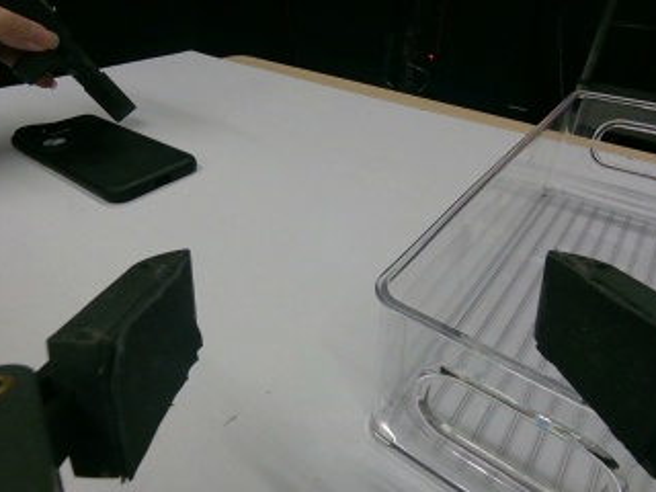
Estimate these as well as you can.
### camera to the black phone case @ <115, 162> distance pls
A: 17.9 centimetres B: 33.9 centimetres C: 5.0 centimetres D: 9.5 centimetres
B

